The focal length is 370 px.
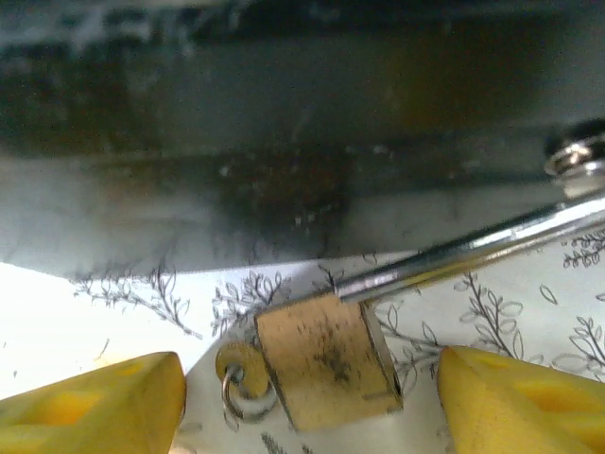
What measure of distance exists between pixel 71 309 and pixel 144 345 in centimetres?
2.3

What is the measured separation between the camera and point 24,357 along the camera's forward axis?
0.096 meters

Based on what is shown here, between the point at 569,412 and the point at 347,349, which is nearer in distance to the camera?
the point at 569,412

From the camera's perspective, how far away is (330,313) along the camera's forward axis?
0.084m

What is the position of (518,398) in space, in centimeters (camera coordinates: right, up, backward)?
(3.8, -3.1, -6.5)

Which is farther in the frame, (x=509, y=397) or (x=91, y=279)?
(x=91, y=279)

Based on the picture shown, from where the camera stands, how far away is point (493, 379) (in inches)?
2.81

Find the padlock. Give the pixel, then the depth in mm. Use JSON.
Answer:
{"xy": [326, 359], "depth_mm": 84}

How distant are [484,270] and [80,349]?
0.112m

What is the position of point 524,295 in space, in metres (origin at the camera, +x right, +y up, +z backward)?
(0.060, -0.019, -0.101)

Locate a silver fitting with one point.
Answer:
(577,161)

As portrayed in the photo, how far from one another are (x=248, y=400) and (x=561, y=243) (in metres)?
0.098

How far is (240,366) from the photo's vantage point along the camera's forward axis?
9.5 cm

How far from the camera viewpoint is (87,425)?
2.38 inches

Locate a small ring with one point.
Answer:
(241, 388)

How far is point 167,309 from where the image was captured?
0.100 m

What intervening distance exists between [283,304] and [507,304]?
0.201ft

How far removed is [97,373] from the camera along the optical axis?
0.078 meters

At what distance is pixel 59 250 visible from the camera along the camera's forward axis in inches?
2.96
